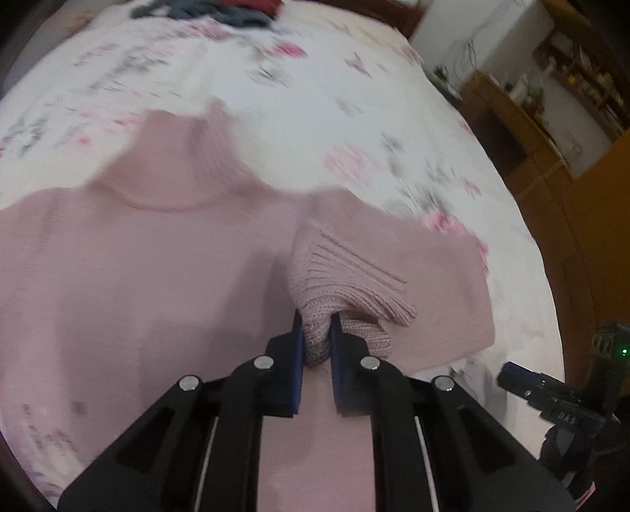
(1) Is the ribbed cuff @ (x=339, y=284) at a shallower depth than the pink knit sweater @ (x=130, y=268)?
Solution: Yep
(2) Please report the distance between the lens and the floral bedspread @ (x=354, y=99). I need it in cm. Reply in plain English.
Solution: Maybe 37.0 cm.
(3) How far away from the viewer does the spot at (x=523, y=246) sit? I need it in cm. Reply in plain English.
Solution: The camera is 38.4 cm from the spot at (x=523, y=246).
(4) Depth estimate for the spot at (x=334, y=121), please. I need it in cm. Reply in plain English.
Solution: Somewhere near 31.6 cm.
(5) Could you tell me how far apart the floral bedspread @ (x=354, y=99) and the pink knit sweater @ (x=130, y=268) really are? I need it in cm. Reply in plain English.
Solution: Close to 43.1 cm.
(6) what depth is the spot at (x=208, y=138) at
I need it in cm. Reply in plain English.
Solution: Roughly 21.4 cm from the viewpoint.
